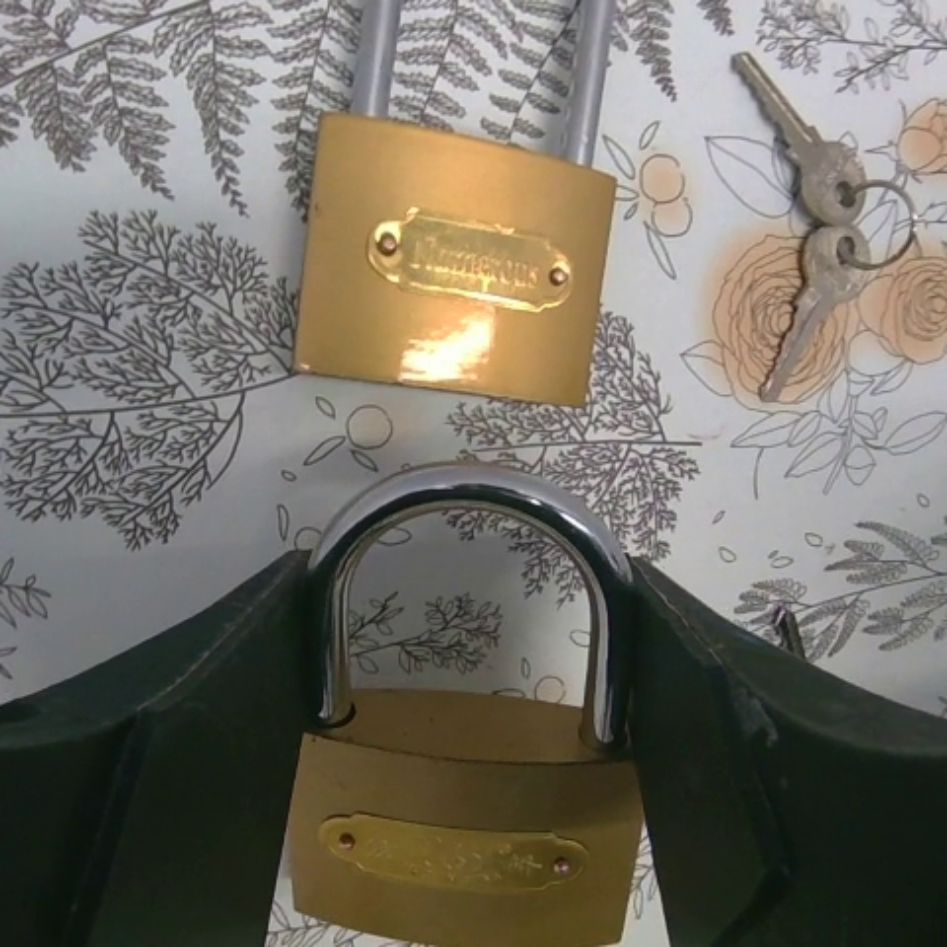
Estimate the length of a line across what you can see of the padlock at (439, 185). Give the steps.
True size ≈ 5.5 cm
Endpoints: (315, 172), (611, 205)
Size in the image = sqrt((611 - 315)^2 + (205 - 172)^2) = 298 px
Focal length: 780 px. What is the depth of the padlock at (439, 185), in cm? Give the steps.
Depth = focal length * true size / size in the image = 780 * 5.5 / 298 = 14.4 cm
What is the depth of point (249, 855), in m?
0.10
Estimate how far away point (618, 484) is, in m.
0.17
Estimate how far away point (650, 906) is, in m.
0.19
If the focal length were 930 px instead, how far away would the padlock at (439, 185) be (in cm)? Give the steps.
Depth = focal length * true size / size in the image = 930 * 5.5 / 298 = 17.2 cm
